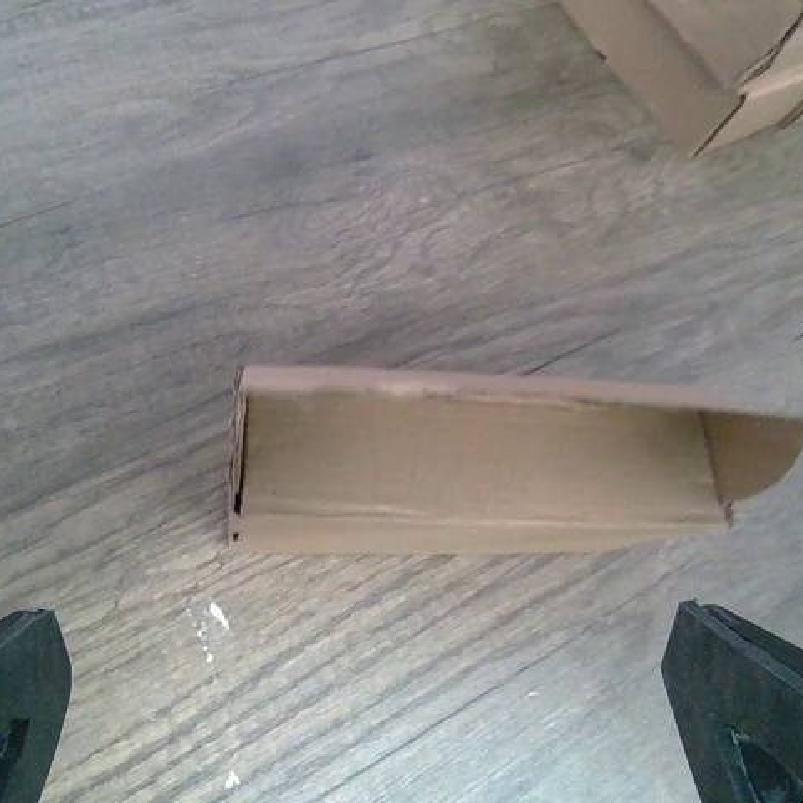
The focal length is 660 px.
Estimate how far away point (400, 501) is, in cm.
21.6
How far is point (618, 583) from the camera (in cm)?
31.9
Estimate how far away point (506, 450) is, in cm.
22.9
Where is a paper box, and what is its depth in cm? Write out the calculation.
Position in the image: (491, 475)
Opposite edges: (230, 457), (778, 480)
Size in pixels = √((778 − 230)² + (480 − 457)²) = 548 px
Physical size ≈ 18.9 cm
Distance from the camera = focal length × physical size ÷ size in pixels = 660 × 18.9 ÷ 548 = 22.8 cm
